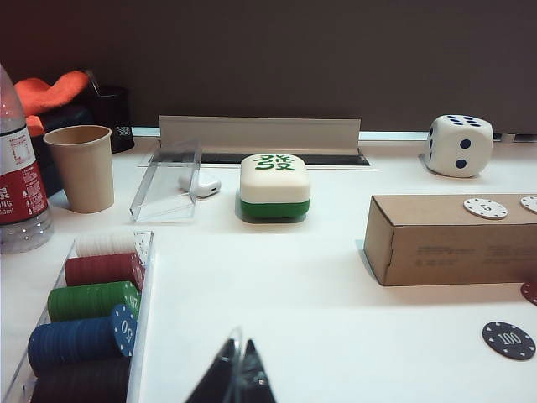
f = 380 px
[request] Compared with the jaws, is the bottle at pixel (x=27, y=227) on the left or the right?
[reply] left
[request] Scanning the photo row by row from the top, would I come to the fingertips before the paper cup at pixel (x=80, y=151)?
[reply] no
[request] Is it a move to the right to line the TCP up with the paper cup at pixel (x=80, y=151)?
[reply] no
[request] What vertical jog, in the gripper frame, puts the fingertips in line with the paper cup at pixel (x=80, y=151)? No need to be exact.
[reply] 8 centimetres down
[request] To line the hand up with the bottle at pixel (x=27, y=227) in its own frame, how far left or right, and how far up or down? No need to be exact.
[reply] 25 centimetres left, 13 centimetres down
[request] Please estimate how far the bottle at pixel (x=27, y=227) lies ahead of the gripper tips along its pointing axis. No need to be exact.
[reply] 26 centimetres
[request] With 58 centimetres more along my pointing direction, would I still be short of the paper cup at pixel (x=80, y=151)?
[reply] no
